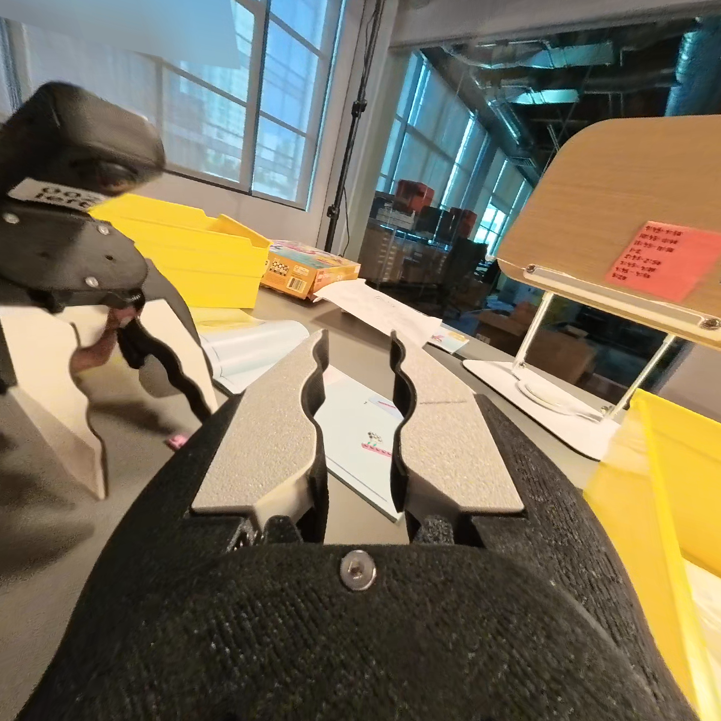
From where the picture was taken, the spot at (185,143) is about 253.0 cm away.
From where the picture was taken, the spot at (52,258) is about 16.1 cm away.
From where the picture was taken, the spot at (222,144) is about 272.7 cm away.
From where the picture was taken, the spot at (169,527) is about 6.0 cm away.
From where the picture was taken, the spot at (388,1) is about 274.4 cm away.
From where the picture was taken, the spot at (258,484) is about 6.8 cm away.
